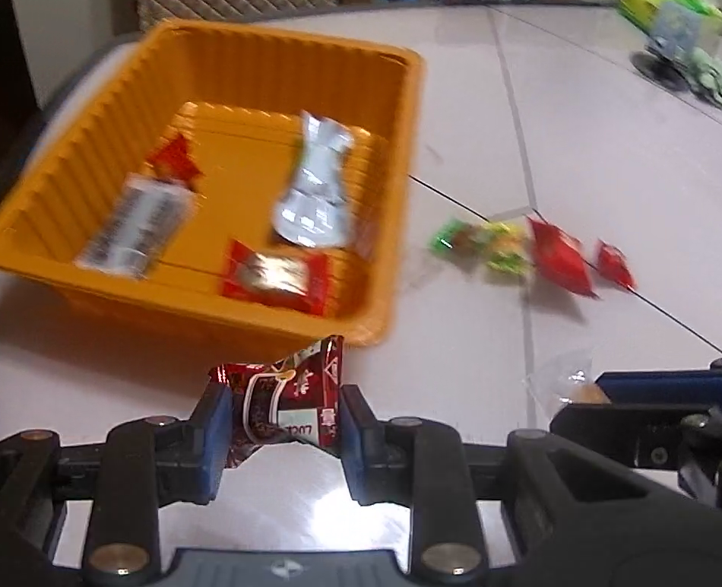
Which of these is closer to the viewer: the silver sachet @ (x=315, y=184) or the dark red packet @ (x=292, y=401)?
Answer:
the dark red packet
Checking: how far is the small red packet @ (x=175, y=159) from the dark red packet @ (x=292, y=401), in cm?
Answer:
27.0 cm
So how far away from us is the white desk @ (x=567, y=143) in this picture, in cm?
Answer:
47.8 cm
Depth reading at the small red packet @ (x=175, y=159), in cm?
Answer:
36.6 cm
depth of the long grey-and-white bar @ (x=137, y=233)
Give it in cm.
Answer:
31.7 cm
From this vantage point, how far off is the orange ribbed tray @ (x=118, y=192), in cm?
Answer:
35.5 cm
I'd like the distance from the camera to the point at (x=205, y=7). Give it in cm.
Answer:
103.5 cm
